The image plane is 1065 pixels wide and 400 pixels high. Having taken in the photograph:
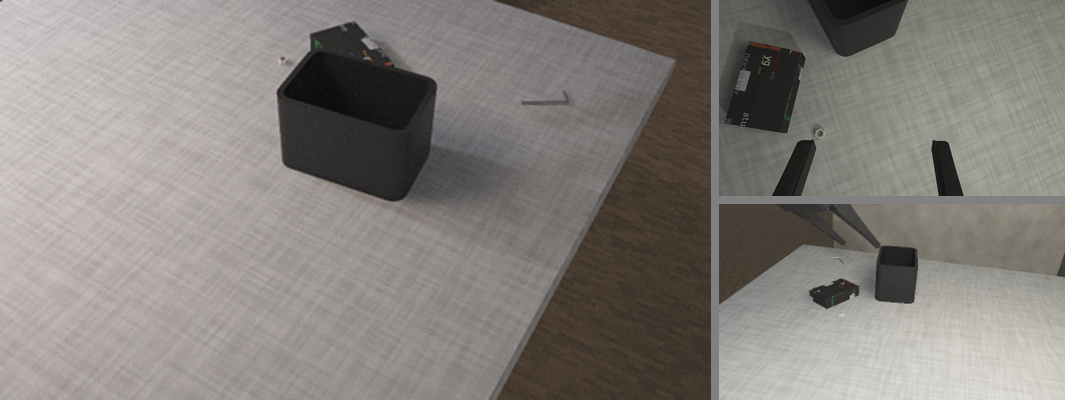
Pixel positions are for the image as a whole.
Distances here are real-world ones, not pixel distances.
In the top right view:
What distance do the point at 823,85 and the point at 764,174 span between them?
113 millimetres

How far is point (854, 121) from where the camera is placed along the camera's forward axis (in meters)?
0.271

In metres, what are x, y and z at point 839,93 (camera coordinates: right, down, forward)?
(-0.062, -0.006, 0.274)

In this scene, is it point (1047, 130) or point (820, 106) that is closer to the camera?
point (820, 106)

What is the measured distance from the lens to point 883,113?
27.8 centimetres

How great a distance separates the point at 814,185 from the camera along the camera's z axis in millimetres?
253

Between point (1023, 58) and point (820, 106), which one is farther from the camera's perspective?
point (1023, 58)

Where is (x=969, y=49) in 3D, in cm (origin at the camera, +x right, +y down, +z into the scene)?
(10.2, -6.4, 30.9)

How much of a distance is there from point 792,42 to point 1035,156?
33.0cm

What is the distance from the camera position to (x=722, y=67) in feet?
0.850

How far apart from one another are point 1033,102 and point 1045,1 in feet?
0.503

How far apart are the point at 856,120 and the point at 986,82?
0.173 meters

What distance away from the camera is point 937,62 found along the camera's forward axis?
298mm

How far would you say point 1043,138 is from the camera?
0.304 m

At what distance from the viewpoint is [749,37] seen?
0.882ft

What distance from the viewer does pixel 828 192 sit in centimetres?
25.4

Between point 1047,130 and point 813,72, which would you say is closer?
point 813,72
